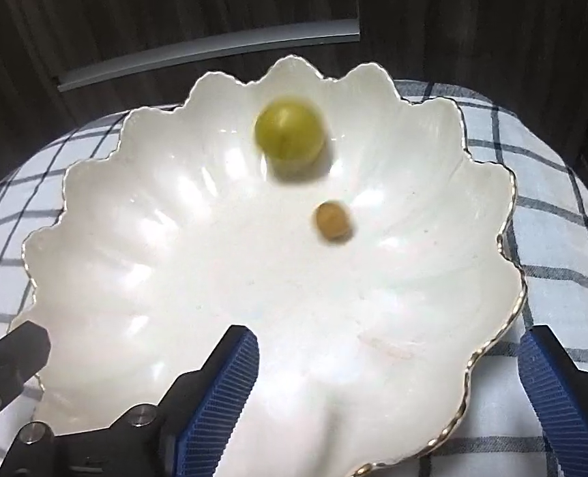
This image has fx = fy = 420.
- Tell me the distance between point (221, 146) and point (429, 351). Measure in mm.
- Around 207 mm.
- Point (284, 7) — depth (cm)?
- Point (284, 7) sits about 55.3 cm away.
